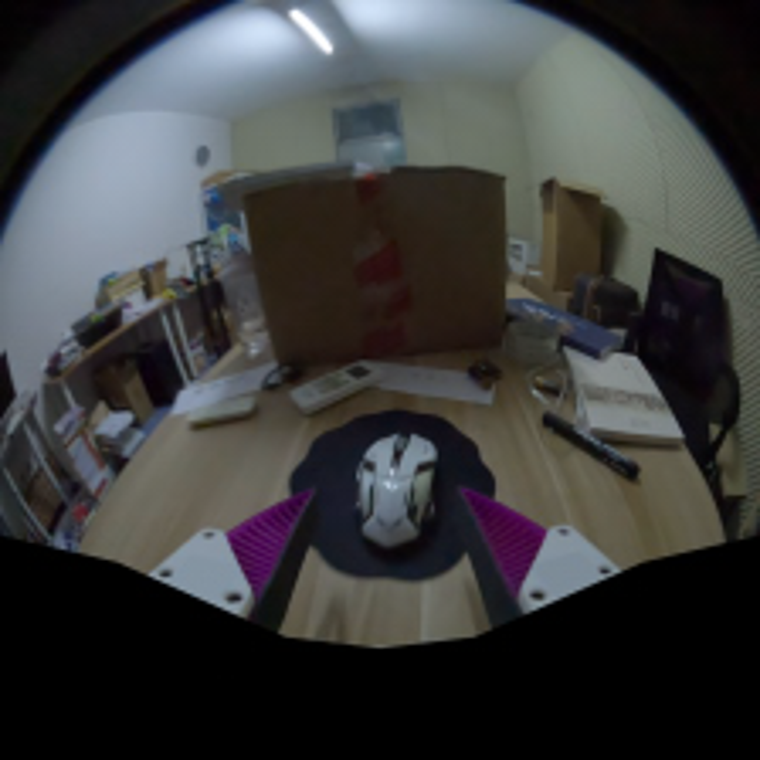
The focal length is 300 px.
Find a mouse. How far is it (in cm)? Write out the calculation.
Position in the image: (395, 480)
Endpoints: (357, 491), (429, 491)
Apparent size = 429 - 357 = 72 px
Actual size: about 5.8 cm
Distance = focal length * actual size / apparent size = 300 * 5.8 / 72 = 24.2 cm
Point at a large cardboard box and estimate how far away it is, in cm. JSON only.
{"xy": [398, 262], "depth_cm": 43.1}
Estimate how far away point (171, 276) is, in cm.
231.2
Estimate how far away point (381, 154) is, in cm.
284.7
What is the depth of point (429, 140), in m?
2.657
